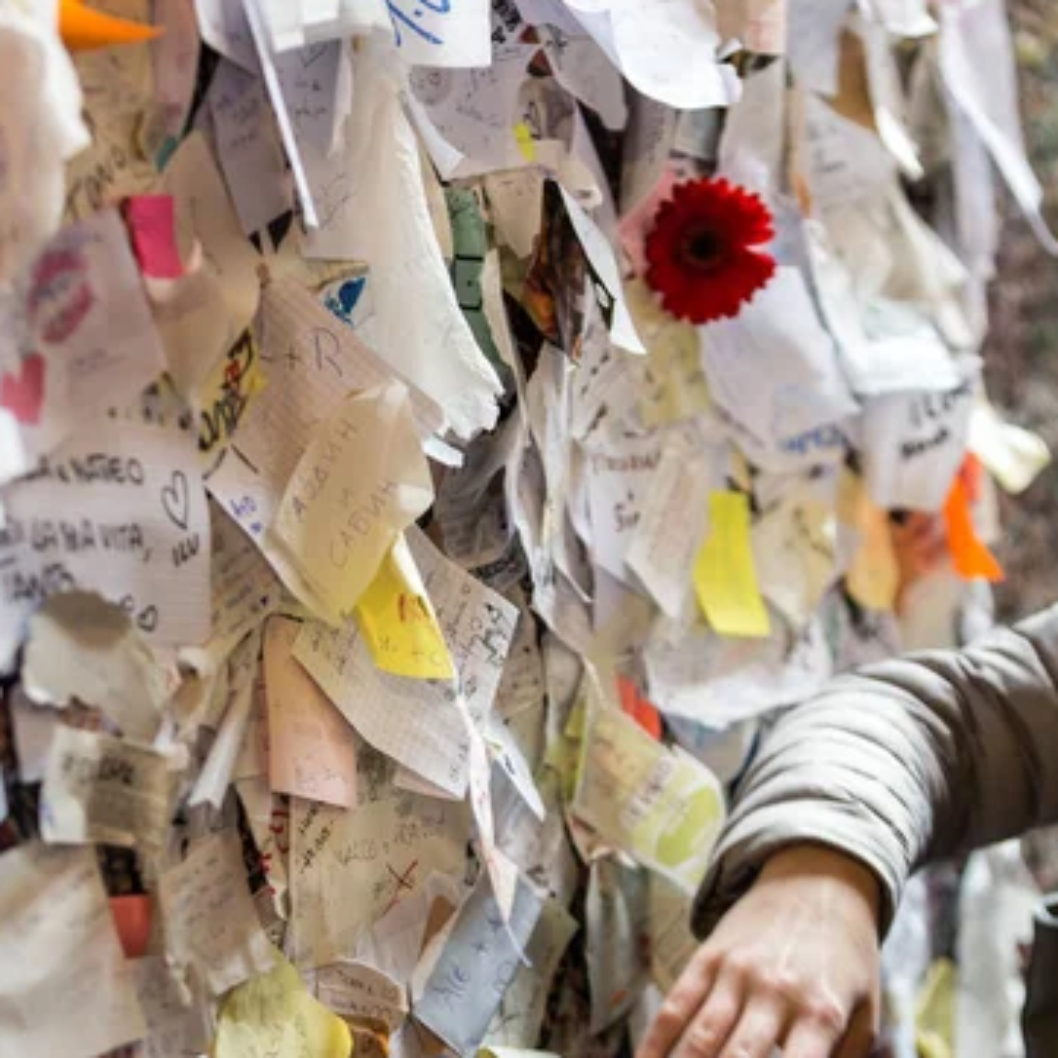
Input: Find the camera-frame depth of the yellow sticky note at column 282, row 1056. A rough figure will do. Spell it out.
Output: One thousand two hundred fifty-three millimetres
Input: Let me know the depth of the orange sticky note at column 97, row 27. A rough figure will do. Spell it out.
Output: One thousand one hundred twenty-two millimetres
